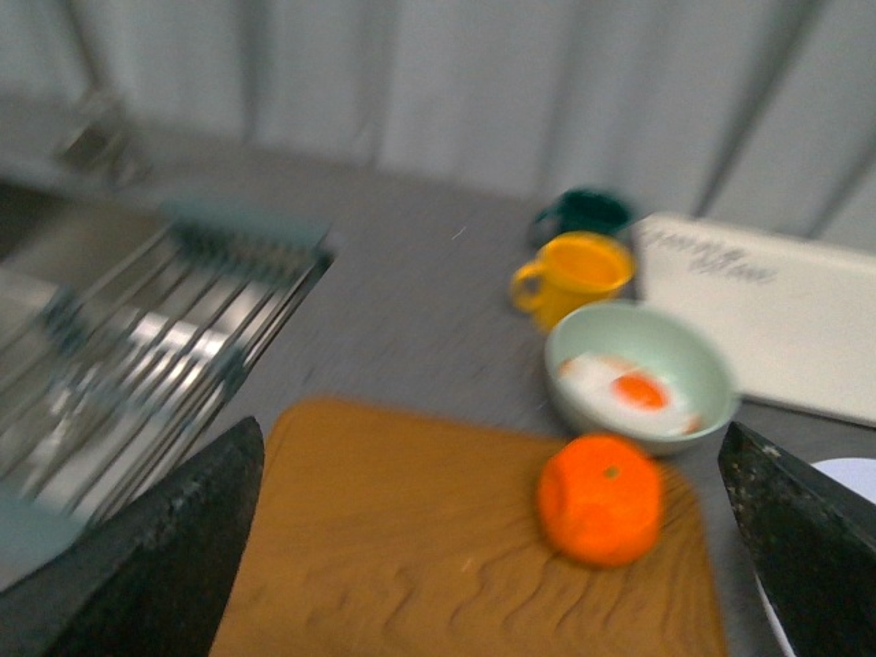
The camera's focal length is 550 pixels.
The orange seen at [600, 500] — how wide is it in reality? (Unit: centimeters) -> The width across the orange seen at [600, 500] works out to 7.2 centimeters.
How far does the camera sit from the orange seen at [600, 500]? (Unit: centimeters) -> Looking through the camera, the orange seen at [600, 500] is about 30.2 centimeters away.
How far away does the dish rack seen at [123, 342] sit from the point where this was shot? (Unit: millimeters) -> Relative to the camera, the dish rack seen at [123, 342] sits at a depth of 511 millimeters.
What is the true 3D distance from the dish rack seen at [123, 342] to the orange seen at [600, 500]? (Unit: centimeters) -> A string stretched from the dish rack seen at [123, 342] to the orange seen at [600, 500] would measure 44.6 centimeters.
